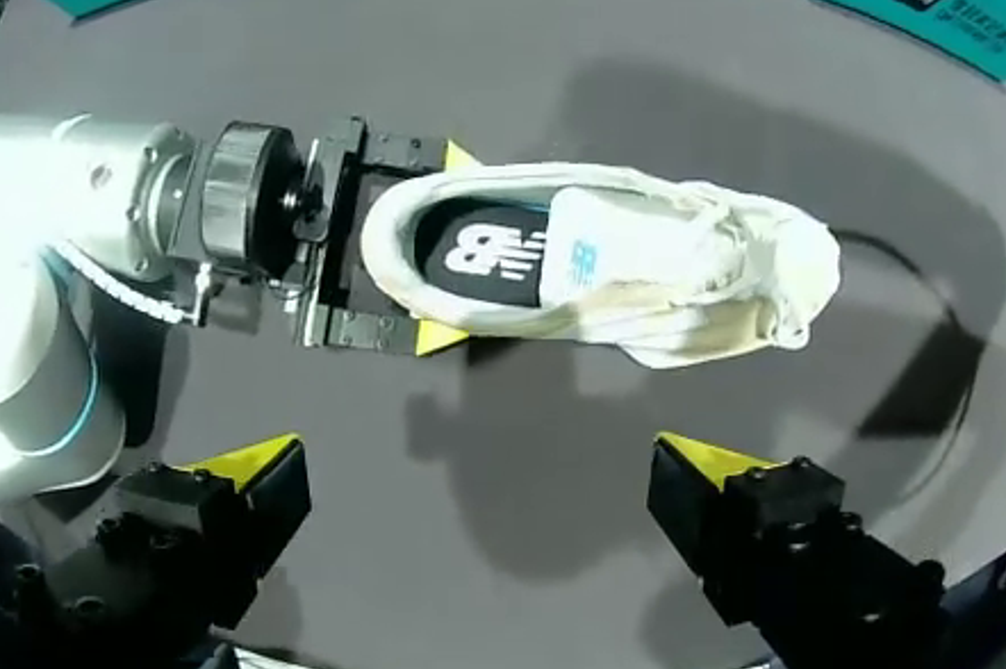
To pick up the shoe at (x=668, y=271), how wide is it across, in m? around 0.086 m
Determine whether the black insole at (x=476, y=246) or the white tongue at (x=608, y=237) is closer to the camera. the white tongue
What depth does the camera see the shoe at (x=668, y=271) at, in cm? around 20.6 cm
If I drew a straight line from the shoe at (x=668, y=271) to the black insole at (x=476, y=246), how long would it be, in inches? around 4.3 in
